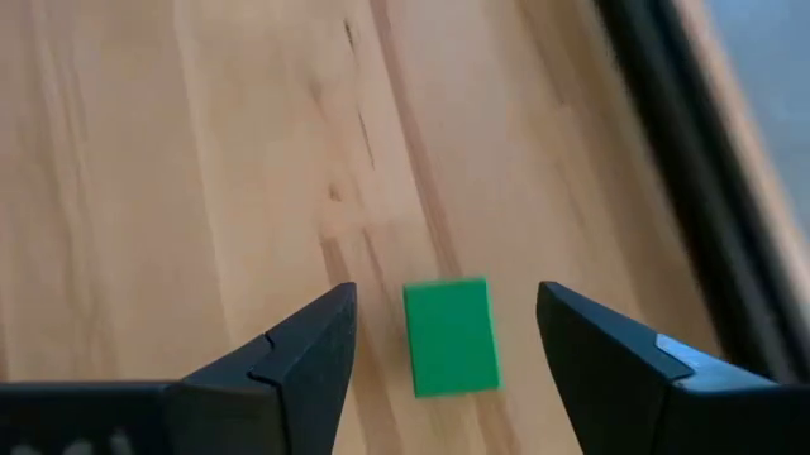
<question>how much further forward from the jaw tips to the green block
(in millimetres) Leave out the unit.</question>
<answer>28</answer>
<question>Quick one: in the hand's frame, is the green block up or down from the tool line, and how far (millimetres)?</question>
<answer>22 down</answer>
